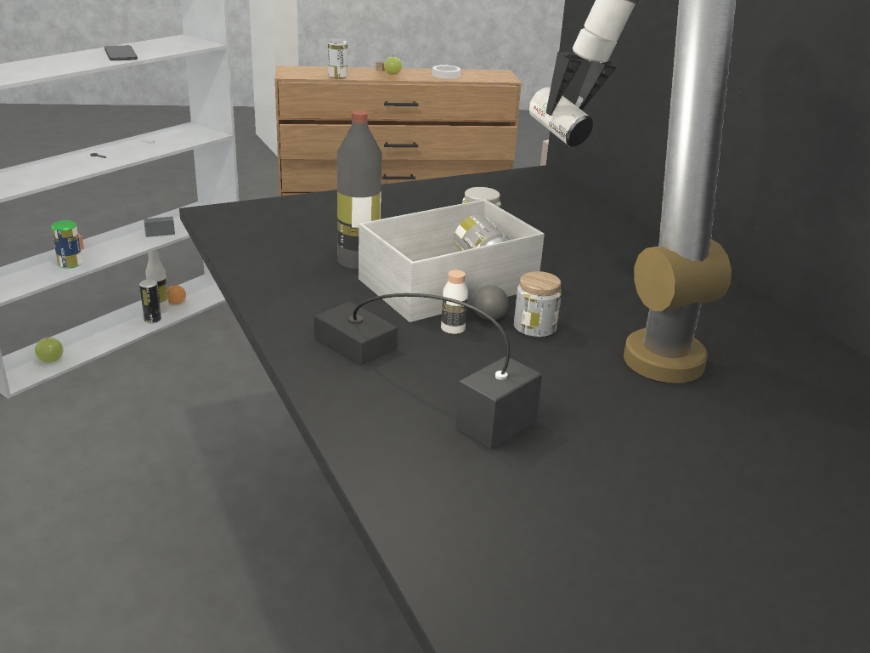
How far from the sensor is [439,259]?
1.592 metres

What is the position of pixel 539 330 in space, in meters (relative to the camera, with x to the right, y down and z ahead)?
(0.187, 0.007, 1.579)

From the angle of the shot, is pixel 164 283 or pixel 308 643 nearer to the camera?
pixel 308 643

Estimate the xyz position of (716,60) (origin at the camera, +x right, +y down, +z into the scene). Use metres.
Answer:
(0.414, -0.390, 1.292)

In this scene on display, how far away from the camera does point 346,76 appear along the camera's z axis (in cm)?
299.5

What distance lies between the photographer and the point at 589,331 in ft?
5.329

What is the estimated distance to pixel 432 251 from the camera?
1831 millimetres

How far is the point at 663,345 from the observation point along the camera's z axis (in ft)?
4.850

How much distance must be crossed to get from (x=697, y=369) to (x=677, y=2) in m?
0.862

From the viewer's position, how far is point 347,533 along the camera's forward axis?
2019mm

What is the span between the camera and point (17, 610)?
70.04 inches

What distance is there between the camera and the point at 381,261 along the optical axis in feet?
5.454

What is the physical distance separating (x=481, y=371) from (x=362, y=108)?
1913 millimetres

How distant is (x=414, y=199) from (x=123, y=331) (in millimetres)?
1134

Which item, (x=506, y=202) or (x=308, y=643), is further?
(x=506, y=202)

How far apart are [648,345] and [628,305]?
9.12 inches

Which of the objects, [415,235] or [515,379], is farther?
[415,235]
